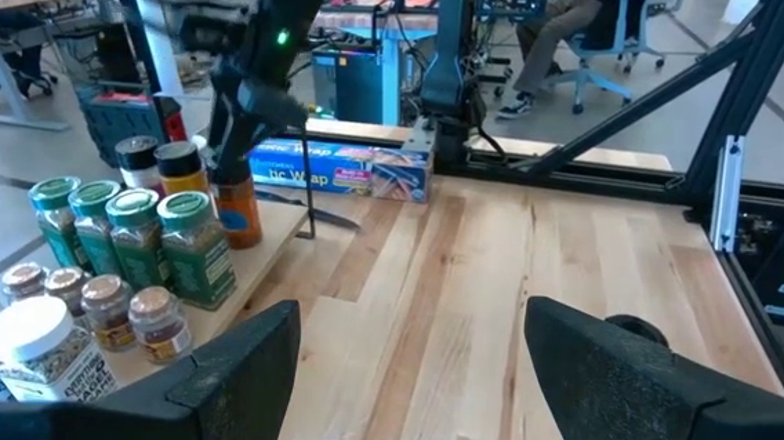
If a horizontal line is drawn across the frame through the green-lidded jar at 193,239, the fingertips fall below it.
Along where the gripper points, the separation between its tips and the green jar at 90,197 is 0.29 meters.
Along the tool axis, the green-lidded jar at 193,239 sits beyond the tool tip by 0.27 meters.
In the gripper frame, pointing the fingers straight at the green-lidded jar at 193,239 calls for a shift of 0.16 meters to the left and 0.07 meters down.
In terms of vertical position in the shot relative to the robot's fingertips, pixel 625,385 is further down.
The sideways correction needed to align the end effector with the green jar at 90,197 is 0.26 meters to the left.
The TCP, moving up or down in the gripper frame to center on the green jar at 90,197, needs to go 0.04 meters down.
